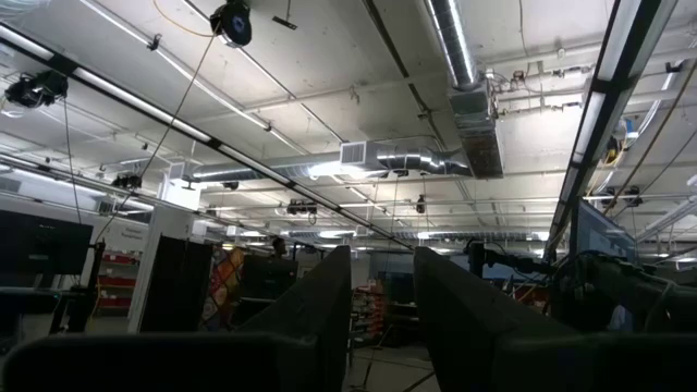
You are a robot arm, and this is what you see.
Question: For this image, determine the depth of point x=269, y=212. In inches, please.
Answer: around 206.6 in

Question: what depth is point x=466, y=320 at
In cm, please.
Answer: around 6.8 cm

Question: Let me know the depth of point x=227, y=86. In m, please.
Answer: around 3.105 m

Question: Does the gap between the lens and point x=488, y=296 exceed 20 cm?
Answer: nope

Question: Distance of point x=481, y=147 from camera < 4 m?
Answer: yep

